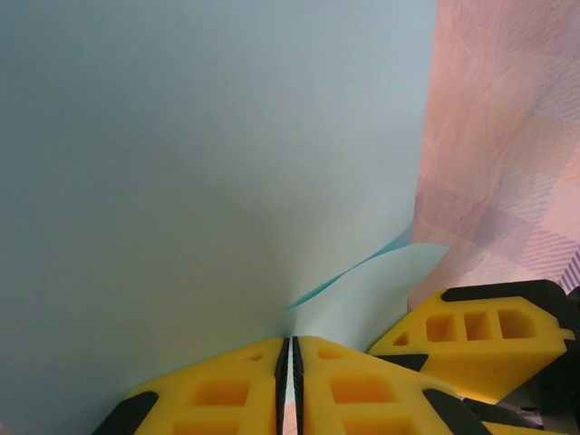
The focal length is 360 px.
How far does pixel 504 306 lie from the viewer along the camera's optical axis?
123 mm

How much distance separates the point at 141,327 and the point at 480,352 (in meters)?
0.107

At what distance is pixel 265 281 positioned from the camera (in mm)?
77

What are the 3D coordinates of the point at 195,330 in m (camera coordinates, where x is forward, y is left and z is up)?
(0.070, 0.018, -0.022)

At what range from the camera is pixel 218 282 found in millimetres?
68

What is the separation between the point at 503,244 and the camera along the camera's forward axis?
20.6 cm

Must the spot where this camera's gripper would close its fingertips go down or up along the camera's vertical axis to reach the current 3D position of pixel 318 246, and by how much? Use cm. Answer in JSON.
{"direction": "up", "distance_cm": 2.9}

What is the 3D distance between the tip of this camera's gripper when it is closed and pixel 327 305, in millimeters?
17

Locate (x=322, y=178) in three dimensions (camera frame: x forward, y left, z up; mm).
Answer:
(74, -8, 8)

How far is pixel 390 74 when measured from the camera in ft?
0.242

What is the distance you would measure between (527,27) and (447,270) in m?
0.096

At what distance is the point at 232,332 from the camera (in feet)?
0.253

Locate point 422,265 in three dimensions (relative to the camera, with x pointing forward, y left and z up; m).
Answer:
(0.129, -0.050, -0.017)

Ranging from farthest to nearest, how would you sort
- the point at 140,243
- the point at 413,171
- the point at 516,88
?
the point at 516,88, the point at 413,171, the point at 140,243

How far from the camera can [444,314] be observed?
130mm

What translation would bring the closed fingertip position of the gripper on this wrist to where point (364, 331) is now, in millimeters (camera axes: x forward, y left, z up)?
(29, -27, -3)

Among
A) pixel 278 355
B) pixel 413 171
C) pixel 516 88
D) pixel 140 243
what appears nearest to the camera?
pixel 140 243

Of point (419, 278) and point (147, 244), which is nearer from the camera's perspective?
point (147, 244)

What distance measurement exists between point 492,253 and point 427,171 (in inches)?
4.85

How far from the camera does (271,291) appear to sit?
80 millimetres

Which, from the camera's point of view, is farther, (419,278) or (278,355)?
(419,278)

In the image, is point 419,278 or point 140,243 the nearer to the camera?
point 140,243

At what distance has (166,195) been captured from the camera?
0.053 meters

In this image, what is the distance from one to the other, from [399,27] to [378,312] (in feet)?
0.289

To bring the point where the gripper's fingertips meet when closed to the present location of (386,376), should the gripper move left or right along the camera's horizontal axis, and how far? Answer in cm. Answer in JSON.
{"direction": "right", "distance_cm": 1.8}

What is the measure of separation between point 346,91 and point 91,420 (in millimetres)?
76

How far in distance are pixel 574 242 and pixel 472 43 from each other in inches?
18.73
